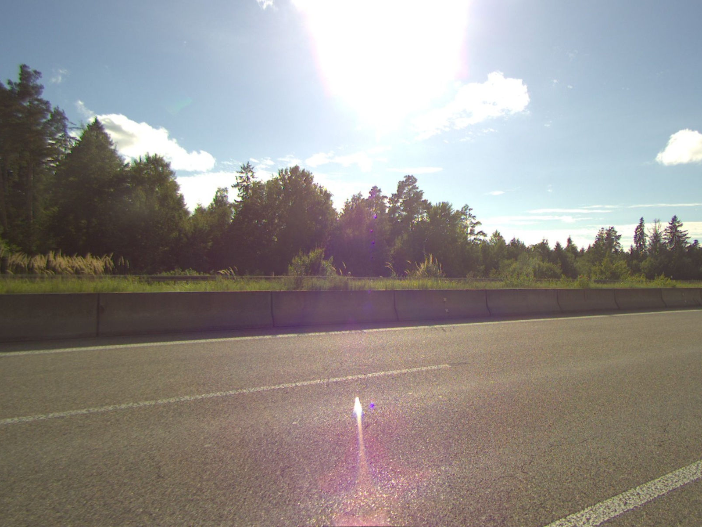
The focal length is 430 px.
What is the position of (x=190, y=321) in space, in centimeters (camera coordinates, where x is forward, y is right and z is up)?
(940, -341, -119)

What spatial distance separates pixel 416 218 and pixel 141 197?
42.1 m

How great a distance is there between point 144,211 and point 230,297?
139 feet

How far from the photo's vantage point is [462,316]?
12292 mm

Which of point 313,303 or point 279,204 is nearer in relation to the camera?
point 313,303

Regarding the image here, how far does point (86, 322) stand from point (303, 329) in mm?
4175

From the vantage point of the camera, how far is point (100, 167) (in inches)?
2025

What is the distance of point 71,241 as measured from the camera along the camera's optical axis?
51.5 metres

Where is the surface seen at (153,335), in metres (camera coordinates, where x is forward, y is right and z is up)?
(8.52, -3.81, -1.34)

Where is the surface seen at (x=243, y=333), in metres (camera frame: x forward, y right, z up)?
(8.85, -2.16, -1.37)

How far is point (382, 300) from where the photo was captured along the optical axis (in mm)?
11877

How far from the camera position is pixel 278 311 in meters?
10.5

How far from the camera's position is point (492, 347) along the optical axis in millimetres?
7799

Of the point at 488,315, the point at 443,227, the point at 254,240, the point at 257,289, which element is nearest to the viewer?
the point at 257,289

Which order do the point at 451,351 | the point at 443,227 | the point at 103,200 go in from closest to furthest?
1. the point at 451,351
2. the point at 103,200
3. the point at 443,227

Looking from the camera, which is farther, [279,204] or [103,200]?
[279,204]

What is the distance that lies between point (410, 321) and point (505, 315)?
354cm

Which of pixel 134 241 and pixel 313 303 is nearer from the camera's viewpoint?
pixel 313 303

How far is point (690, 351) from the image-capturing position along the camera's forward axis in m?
7.68

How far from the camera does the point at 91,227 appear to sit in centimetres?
5315

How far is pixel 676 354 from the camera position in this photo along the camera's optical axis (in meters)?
7.41

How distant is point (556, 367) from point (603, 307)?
11399 mm

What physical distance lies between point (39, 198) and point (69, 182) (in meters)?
17.8
